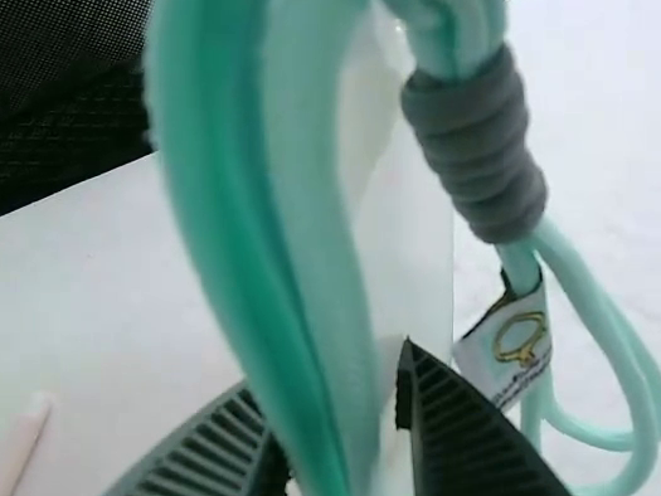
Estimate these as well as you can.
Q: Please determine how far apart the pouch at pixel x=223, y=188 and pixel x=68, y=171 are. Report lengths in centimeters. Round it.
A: 64 centimeters
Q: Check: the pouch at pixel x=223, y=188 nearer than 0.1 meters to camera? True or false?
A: True
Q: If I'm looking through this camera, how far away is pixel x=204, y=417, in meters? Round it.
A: 0.11 meters
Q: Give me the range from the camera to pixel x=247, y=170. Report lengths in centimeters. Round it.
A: 8 centimeters
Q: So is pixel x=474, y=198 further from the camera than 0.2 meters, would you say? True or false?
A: False
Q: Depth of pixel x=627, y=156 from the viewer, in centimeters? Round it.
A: 34 centimeters
